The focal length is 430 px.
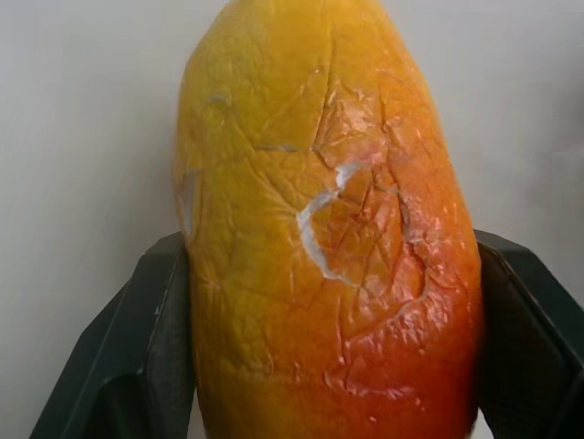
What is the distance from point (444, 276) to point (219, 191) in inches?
1.42

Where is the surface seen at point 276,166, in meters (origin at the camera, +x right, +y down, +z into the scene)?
(-0.003, -0.008, 0.064)

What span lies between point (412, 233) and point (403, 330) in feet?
0.04

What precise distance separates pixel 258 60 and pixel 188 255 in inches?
1.33

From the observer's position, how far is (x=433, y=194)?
0.07m

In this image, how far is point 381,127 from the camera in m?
0.07

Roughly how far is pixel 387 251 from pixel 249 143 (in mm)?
26

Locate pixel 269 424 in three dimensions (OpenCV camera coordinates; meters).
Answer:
(-0.003, 0.029, 0.061)

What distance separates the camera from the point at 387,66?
0.233 feet

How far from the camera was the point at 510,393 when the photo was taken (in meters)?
0.07

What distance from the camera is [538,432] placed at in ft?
0.21

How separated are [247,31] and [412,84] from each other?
29 mm

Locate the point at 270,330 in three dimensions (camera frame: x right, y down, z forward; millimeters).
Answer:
(-3, 16, 61)

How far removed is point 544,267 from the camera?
72mm

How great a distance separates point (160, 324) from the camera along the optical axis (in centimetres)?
6.0

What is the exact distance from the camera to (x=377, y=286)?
0.202 ft

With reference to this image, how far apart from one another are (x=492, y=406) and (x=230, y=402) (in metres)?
0.04

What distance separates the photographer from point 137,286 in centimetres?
6.6
